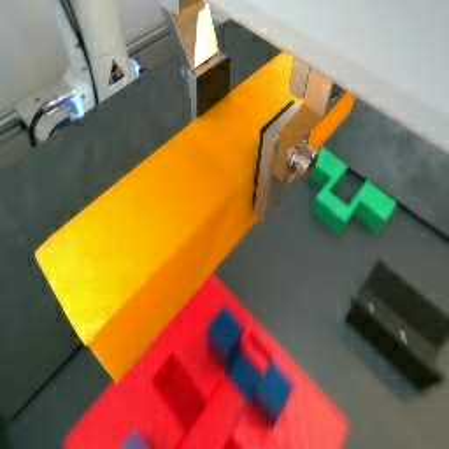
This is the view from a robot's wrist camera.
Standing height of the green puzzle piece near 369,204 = 0.03 m.
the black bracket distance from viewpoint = 0.41 m.
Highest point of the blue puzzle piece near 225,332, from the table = 0.11 m.
